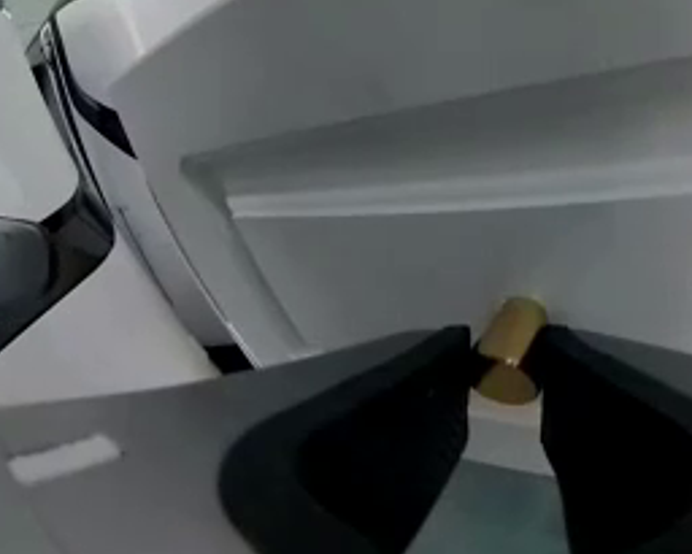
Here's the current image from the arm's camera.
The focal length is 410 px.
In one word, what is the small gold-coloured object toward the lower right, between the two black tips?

Knob

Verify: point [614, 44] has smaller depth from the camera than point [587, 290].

yes

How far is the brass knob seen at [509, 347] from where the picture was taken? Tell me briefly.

Somewhere near 3.9 inches.

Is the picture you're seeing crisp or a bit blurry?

A bit blurry

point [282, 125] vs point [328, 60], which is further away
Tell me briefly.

Point [282, 125] is further.

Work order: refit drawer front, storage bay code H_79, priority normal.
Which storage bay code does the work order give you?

The storage bay code is H_79.

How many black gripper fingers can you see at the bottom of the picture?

You can see two black gripper fingers.

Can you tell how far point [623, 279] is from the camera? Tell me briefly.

The depth is 3.5 inches.

